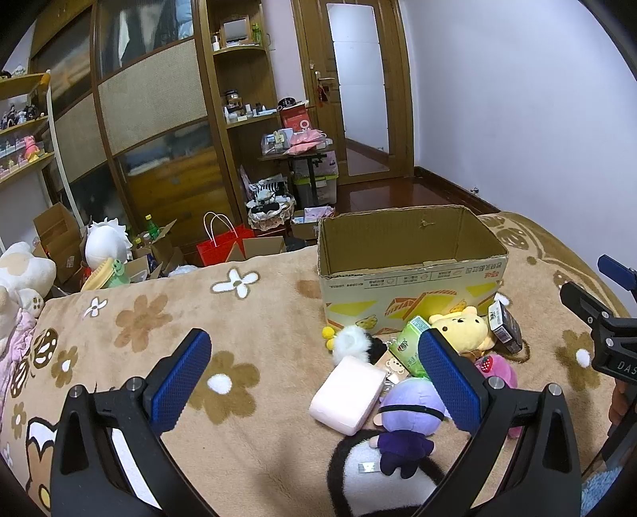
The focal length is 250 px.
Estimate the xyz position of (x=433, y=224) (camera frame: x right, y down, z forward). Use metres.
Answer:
(0.192, -0.058, 0.366)

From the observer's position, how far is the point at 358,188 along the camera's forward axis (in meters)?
1.983

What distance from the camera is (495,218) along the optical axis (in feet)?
1.626

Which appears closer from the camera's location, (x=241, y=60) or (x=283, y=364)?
(x=283, y=364)

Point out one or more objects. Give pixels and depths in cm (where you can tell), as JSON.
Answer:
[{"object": "large black-and-white plush", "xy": [374, 477]}, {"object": "green tissue pack", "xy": [410, 346], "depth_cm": 23.8}, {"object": "small fluffy white plush", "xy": [350, 342], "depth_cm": 26.6}, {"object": "purple-haired doll", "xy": [406, 421], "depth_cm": 17.9}]

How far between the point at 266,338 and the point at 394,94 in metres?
2.111

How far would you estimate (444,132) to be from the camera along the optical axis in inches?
60.32

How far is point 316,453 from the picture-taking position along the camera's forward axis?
194 millimetres

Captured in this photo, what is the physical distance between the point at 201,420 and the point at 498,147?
5.750 ft

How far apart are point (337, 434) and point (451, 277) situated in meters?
0.214

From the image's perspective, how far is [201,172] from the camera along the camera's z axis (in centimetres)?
123.8

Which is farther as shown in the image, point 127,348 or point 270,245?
point 270,245

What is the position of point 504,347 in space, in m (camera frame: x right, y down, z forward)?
(0.251, 0.117, 0.240)

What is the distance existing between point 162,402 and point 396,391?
22.0cm

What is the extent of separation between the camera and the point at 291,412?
239 mm

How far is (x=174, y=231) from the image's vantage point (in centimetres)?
135.8

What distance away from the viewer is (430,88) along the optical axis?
1454 millimetres

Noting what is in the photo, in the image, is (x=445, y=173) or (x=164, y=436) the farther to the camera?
(x=445, y=173)
